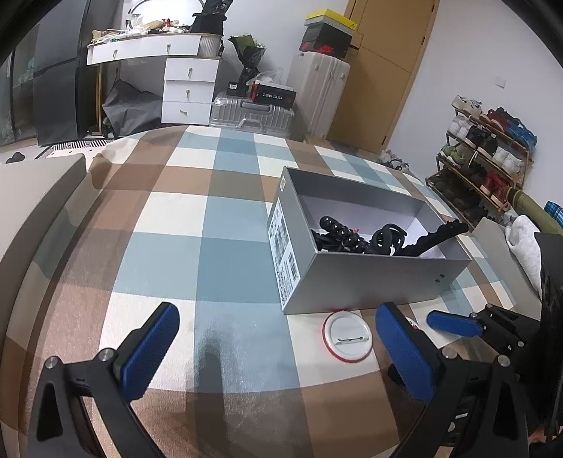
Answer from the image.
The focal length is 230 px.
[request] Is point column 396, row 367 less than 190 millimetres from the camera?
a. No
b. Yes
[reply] b. Yes
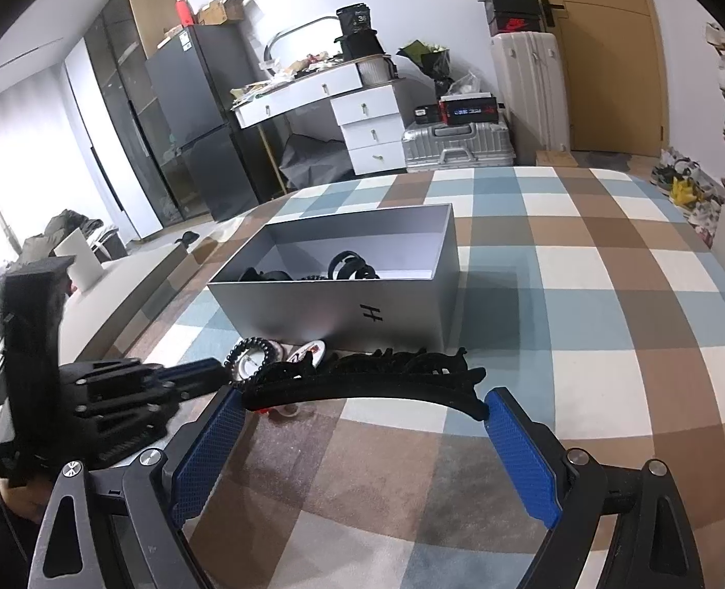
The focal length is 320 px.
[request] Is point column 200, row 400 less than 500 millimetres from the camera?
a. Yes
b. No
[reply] a. Yes
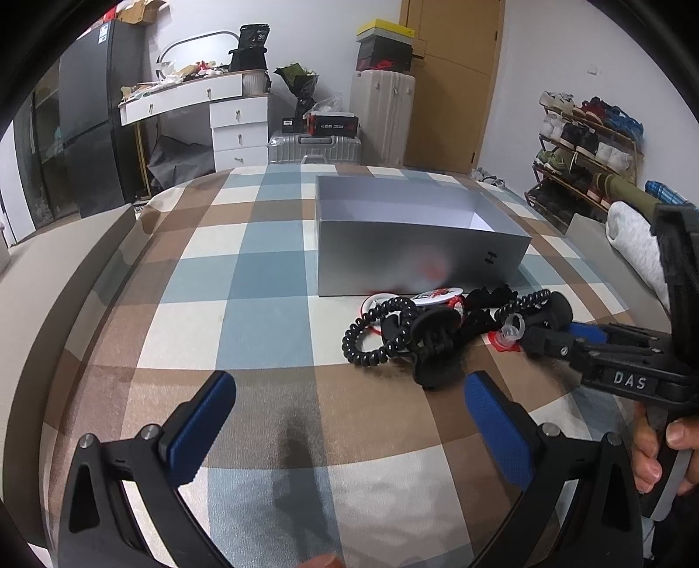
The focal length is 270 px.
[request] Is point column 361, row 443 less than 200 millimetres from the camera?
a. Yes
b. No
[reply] a. Yes
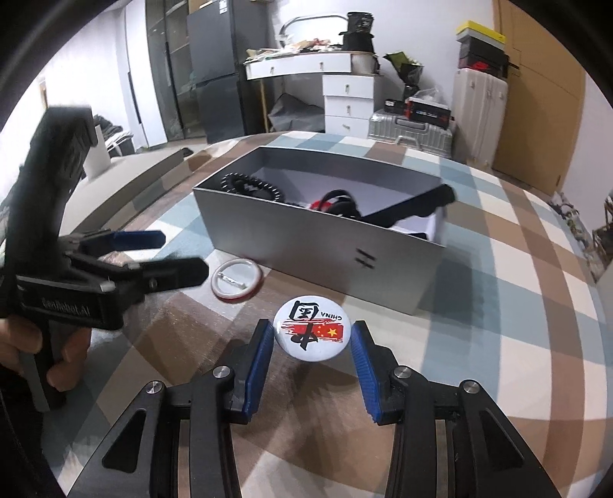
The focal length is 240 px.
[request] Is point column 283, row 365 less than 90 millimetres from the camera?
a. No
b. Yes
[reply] a. No
